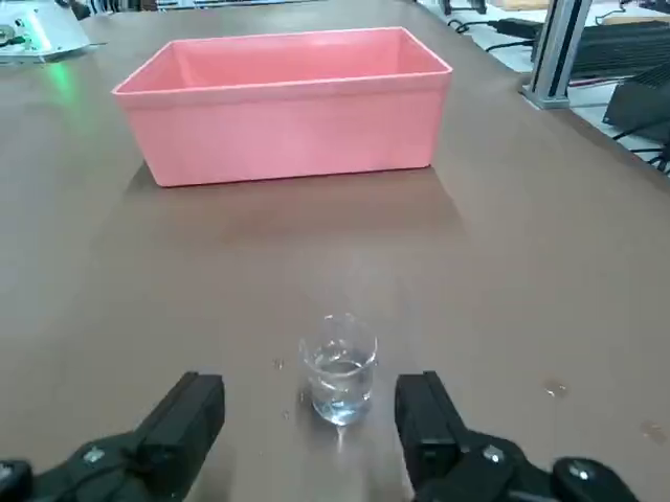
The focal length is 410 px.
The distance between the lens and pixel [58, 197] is 430 millimeters.
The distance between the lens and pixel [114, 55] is 953 millimeters.
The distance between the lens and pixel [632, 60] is 692 millimeters.
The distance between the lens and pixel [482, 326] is 270 millimeters.
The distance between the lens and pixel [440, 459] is 104 millimeters.
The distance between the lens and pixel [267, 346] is 264 millimeters.
